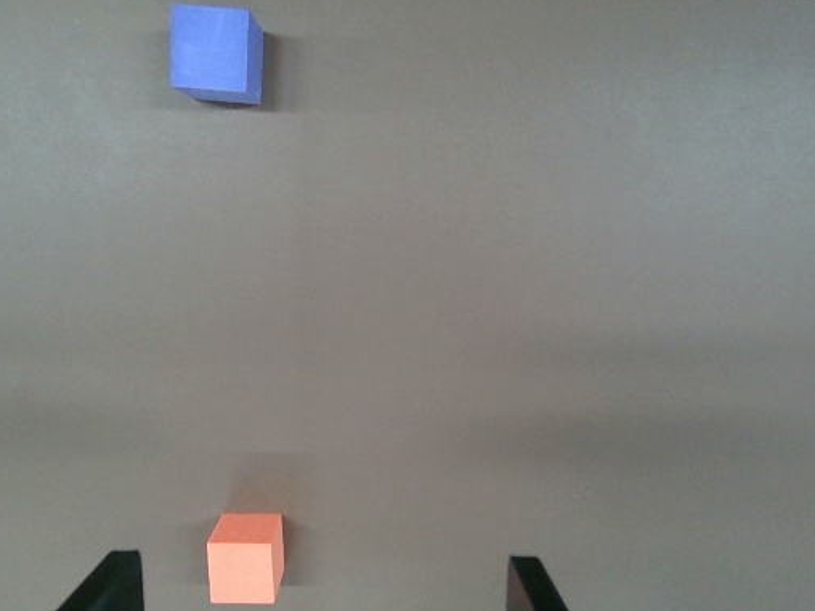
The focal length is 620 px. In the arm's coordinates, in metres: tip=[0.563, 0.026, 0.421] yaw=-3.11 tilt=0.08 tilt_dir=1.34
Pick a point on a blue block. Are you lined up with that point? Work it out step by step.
Blue block: at (215, 40)
Spot straight below the gripper: (364, 317)
Error right in the image: about -0.111 m
Error up in the image: about 0.228 m
Image right, in the arm's axes = (cos(yaw), sin(yaw)) = (cos(-3.11), sin(-3.11)) = (-1.000, -0.032)
Image up, in the arm's axes = (-sin(yaw), cos(yaw)) = (0.032, -1.000)
Move = error right * image right + error up * image up = -0.111 * (-1.000, -0.032) + 0.228 * (0.032, -1.000) = (0.118, -0.224) m
New position = tip + move = (0.563, 0.026) + (0.118, -0.224) = (0.681, -0.198) m
Distance to move = sqrt(0.118^2 + (-0.224)^2) = 0.253 m
Lined up (within 0.02 m)? 0.253 >= 0.02, so no
